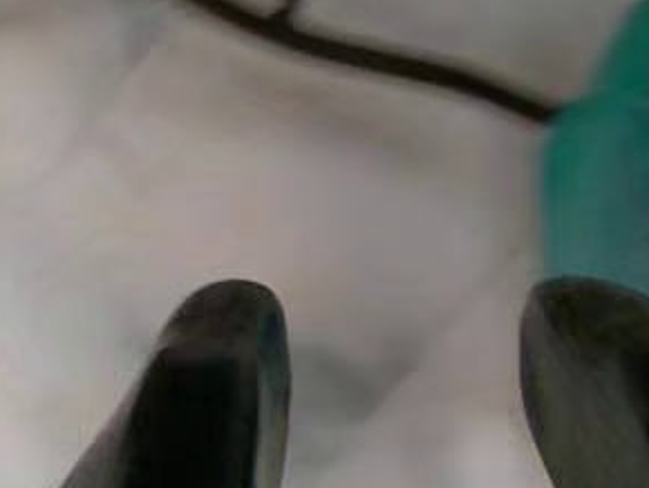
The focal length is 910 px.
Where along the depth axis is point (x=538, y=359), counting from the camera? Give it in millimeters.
96 millimeters
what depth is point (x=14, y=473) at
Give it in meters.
0.66 meters
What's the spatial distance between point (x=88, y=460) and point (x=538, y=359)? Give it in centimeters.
5 centimeters
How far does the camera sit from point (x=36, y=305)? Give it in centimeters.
70 centimeters
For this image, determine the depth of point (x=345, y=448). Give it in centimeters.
64 centimeters
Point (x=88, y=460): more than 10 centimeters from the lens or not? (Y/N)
N
